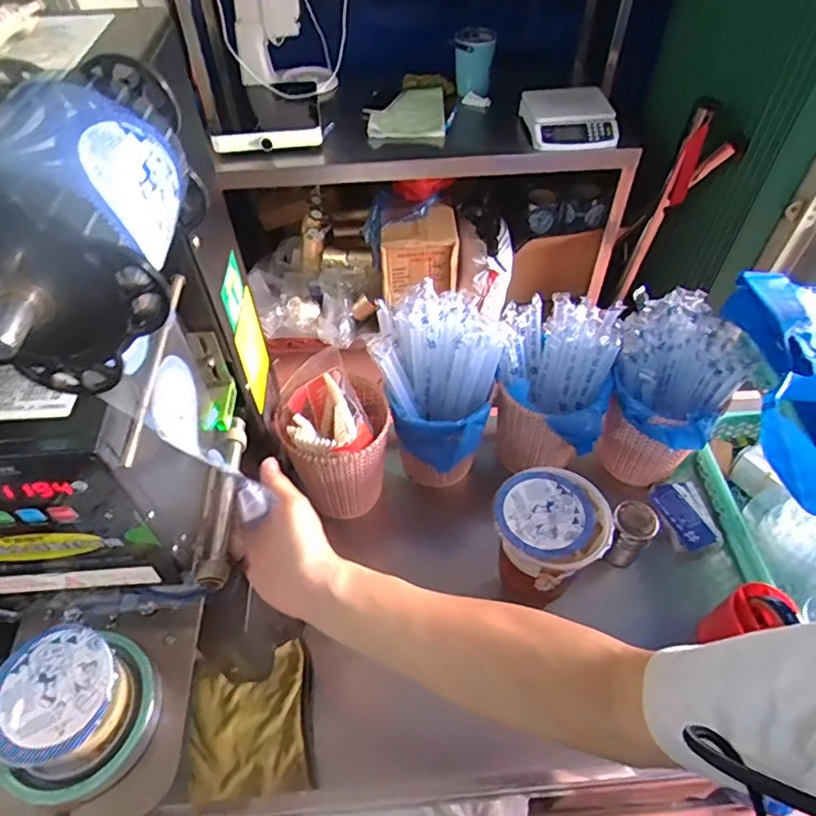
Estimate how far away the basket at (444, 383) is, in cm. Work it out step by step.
Edge pixels: (462, 292), (421, 485)
True size ≈ 25.6 cm
Size in pixels = √((462 - 421)² + (485 - 292)²) = 197 px
Focal length ≈ 560 px
Depth = focal length × true size / size in pixels = 560 × 25.6 / 197 = 72.8 cm
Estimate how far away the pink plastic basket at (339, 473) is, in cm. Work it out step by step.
Edge pixels: (285, 406), (335, 520)
True size ≈ 16.1 cm
Size in pixels = √((335 - 285)² + (520 - 406)²) = 124 px
Depth = focal length × true size / size in pixels = 560 × 16.1 / 124 = 72.7 cm
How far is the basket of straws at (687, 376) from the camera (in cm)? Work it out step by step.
Edge pixels: (697, 289), (652, 485)
True size ≈ 26.5 cm
Size in pixels = √((697 - 652)² + (485 - 289)²) = 201 px
Depth = focal length × true size / size in pixels = 560 × 26.5 / 201 = 73.8 cm
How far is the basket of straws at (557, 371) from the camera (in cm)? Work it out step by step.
Edge pixels: (566, 293), (544, 467)
True size ≈ 23.4 cm
Size in pixels = √((566 - 544)² + (467 - 293)²) = 175 px
Depth = focal length × true size / size in pixels = 560 × 23.4 / 175 = 74.9 cm
